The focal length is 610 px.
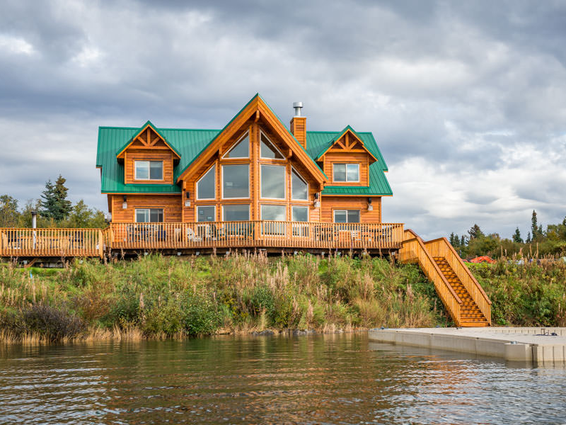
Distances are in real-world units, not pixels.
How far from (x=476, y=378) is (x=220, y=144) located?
22.9 metres

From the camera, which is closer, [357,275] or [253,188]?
[357,275]

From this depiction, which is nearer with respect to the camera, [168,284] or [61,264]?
[168,284]

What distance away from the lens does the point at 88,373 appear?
35.5 feet

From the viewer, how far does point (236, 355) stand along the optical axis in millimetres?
13822

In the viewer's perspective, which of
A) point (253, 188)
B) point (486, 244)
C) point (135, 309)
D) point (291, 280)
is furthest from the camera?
point (486, 244)

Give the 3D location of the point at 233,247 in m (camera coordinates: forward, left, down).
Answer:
(29.21, 2.40, 1.68)

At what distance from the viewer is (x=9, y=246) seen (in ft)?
89.6

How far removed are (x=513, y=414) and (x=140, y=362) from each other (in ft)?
25.4

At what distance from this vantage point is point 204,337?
63.8 ft

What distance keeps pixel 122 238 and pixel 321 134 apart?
15.1 m

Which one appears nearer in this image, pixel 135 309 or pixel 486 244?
pixel 135 309

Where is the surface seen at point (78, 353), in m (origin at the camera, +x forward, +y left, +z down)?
(14.57, 4.90, 3.38)

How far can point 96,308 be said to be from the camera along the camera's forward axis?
1993 cm

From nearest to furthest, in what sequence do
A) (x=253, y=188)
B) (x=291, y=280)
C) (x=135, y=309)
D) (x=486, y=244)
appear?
(x=135, y=309) < (x=291, y=280) < (x=253, y=188) < (x=486, y=244)

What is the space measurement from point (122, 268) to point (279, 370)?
54.4 ft

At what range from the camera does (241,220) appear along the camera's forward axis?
3081cm

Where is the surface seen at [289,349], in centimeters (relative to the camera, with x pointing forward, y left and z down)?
(1512, -15, 341)

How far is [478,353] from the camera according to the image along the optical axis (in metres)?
14.0

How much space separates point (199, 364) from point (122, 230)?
18.9 meters

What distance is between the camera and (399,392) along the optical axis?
8678 millimetres

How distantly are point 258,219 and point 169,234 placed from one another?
4.48 metres

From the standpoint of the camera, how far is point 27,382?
32.4ft
